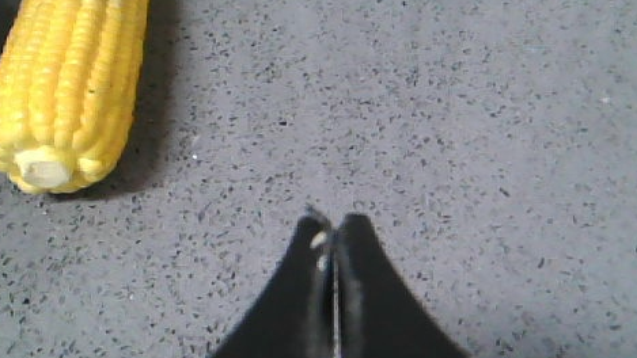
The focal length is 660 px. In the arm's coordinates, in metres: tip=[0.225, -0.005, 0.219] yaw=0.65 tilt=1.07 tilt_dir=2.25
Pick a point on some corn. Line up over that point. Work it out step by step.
Corn: at (57, 117)
Going straight down, the gripper lands: below the picture
Gap right in the picture ≈ -0.093 m
Gap up in the picture ≈ 0.083 m
Picture right, in the arm's axes = (cos(yaw), sin(yaw)) = (cos(0.65), sin(0.65)) = (0.796, 0.605)
Picture up, in the arm's axes = (-sin(yaw), cos(yaw)) = (-0.605, 0.796)
Move = gap right × picture right + gap up × picture up = -0.093 × (0.796, 0.605) + 0.083 × (-0.605, 0.796) = (-0.124, 0.010) m
Goal = tip + move = (0.225, -0.005) + (-0.124, 0.010) = (0.101, 0.005) m
Distance to move = √((-0.124)² + 0.010²) = 0.124 m
Already lined up (within 0.02 m)? 0.124 ≥ 0.02, so no
